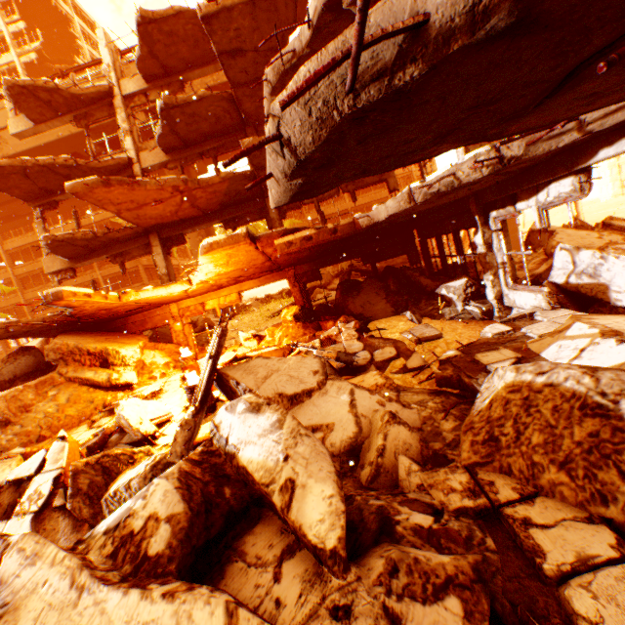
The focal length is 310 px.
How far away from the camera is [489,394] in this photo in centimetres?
334

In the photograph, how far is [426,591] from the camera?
1687mm

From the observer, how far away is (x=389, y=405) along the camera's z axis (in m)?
4.28

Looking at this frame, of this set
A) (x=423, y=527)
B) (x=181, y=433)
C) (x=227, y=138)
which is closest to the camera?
(x=423, y=527)

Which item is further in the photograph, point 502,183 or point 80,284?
point 80,284

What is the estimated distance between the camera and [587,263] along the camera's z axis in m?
6.14

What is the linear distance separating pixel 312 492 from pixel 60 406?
1038 cm

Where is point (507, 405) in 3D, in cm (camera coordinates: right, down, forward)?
(182, 87, 292)

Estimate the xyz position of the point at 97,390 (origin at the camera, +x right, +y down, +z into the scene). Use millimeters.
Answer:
(-6853, 2471, 9945)

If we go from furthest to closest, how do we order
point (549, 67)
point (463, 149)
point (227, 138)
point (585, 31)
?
point (227, 138), point (463, 149), point (549, 67), point (585, 31)

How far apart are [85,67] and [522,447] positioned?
28715 millimetres

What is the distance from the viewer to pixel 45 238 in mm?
11164

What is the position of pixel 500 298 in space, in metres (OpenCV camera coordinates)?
(4.45, -0.34, 7.39)

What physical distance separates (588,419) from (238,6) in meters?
11.0

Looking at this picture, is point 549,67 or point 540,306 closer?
point 549,67

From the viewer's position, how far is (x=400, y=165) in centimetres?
256

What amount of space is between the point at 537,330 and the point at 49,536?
7.56 meters

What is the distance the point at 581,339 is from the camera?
13.6 ft

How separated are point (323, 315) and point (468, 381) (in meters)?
6.61

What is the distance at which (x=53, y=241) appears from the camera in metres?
11.3

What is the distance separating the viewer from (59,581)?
167cm

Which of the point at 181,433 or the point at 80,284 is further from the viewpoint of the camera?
the point at 80,284

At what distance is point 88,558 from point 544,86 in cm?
375
